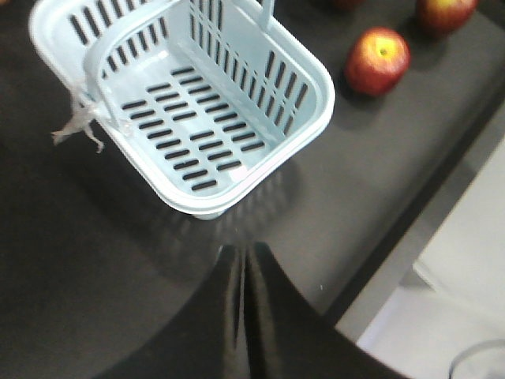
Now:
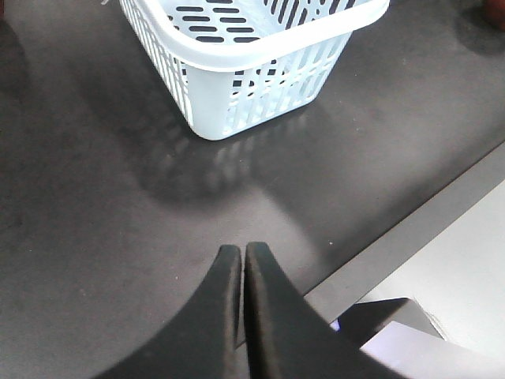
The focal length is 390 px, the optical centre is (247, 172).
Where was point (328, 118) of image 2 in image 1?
[299, 171]
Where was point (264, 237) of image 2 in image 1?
hidden
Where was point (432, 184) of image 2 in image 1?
[392, 215]
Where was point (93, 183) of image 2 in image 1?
[123, 281]
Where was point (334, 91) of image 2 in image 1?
hidden
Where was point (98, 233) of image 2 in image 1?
[139, 323]
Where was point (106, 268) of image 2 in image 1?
hidden
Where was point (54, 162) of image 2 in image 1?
[86, 270]
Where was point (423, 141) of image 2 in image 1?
[380, 176]
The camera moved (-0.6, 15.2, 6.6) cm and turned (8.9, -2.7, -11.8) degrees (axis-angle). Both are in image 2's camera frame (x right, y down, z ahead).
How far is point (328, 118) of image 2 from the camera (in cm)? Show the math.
Same point in image 1: (299, 171)
Lens distortion: small
With the camera's turn undone = (299, 171) rotated by (-8.9, 2.7, 11.8) degrees = (311, 245)
Parallax in y = 245 − 118 = 127 px
Pixels from centre = 245 − 172 = 73 px
Depth = (focal length × move down − pixels from centre × move ahead) ÷ parallax = (390 × 15.2 − 73 × 6.6) ÷ 127 = (5928 − 481.8) ÷ 127 = 5446.2 ÷ 127 = 42.9 cm
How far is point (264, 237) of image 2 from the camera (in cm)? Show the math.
Same point in image 1: hidden, so can't triangulate
Estimated depth ≈ 35.5 cm
